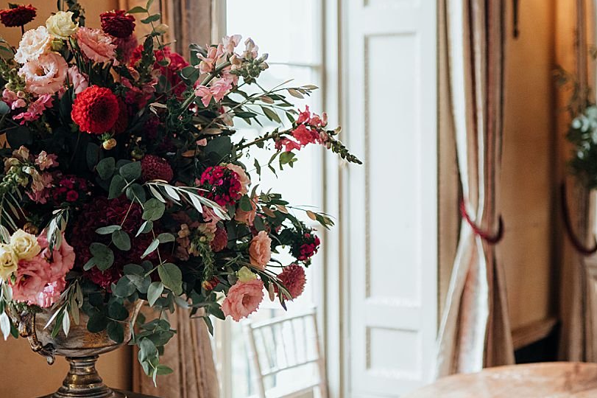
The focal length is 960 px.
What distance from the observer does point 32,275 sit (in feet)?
5.21

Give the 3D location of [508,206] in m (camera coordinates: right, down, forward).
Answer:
(1.01, 0.04, 4.61)

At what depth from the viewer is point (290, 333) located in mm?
3703

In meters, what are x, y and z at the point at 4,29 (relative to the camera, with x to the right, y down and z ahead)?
(-0.72, -0.42, 2.37)

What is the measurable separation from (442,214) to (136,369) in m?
1.74

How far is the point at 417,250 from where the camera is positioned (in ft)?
13.3

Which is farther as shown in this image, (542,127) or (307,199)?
(542,127)

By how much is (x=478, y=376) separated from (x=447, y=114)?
3.98 ft

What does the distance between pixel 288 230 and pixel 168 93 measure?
1.17 ft

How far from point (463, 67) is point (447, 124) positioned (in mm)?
257

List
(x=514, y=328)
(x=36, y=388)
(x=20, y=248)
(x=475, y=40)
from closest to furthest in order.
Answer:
1. (x=20, y=248)
2. (x=36, y=388)
3. (x=475, y=40)
4. (x=514, y=328)

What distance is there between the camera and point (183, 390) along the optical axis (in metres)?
2.67

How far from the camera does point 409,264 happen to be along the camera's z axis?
4.06m

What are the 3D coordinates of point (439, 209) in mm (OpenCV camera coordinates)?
(591, 44, 4000)

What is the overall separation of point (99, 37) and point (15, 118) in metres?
0.21

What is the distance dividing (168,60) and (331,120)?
2296 millimetres

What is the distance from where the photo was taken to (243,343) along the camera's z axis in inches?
149

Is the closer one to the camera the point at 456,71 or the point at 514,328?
the point at 456,71

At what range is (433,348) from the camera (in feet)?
13.2

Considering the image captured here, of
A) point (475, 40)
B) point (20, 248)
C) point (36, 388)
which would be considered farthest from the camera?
point (475, 40)

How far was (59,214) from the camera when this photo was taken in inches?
64.3

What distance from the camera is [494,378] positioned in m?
3.29

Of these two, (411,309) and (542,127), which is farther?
(542,127)
